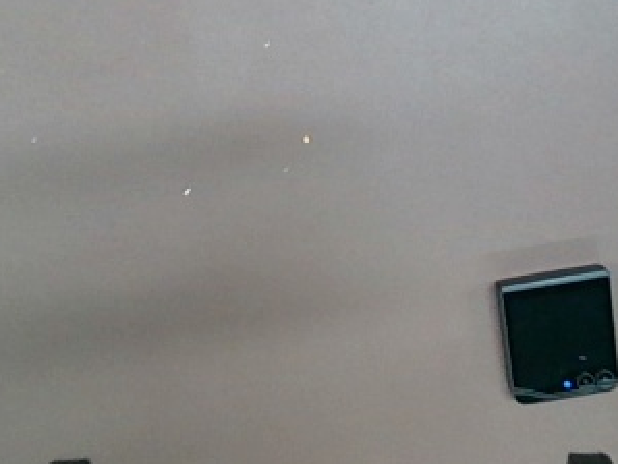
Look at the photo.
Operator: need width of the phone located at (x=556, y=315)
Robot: 7 cm
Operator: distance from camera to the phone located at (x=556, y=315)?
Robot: 51 cm
